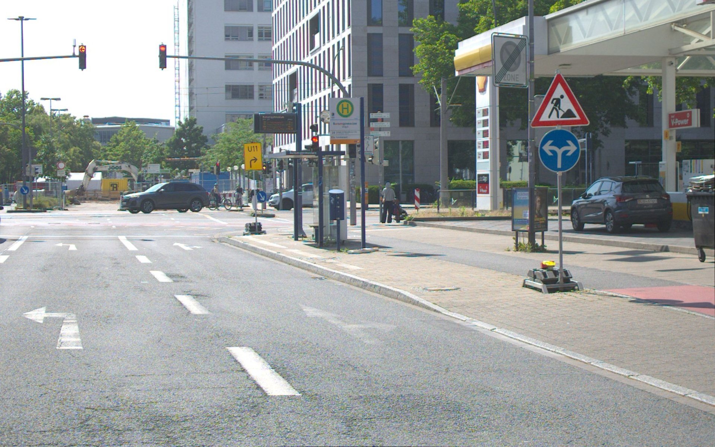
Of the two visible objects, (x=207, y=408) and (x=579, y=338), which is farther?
(x=579, y=338)

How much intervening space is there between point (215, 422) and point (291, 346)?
4232 mm

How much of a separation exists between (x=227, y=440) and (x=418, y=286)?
11.8 meters

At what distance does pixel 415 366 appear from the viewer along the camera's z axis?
11.5 metres

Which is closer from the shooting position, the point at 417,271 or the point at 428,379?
the point at 428,379

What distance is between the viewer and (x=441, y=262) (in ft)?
80.5

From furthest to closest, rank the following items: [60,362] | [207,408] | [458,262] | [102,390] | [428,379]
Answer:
[458,262]
[60,362]
[428,379]
[102,390]
[207,408]

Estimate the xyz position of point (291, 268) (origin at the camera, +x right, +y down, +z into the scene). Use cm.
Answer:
(-130, 100, 2614)

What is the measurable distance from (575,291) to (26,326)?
752 cm

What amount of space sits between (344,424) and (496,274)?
1273cm

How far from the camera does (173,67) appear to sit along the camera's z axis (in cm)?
4538

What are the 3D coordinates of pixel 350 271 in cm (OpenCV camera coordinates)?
(-8, 94, 2306)

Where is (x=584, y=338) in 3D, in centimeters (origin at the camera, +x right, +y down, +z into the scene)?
(243, 125, 1347)

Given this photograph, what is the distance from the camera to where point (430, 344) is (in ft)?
43.2

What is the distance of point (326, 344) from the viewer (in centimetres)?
1290

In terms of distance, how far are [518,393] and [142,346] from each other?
4.17m

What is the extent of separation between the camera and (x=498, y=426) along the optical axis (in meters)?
8.63

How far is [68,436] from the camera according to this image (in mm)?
8011

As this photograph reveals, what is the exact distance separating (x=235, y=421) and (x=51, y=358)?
11.5ft

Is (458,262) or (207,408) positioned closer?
(207,408)

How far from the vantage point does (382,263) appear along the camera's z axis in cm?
2504

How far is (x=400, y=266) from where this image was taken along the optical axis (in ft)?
79.1

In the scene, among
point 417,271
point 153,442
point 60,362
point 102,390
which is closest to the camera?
point 153,442
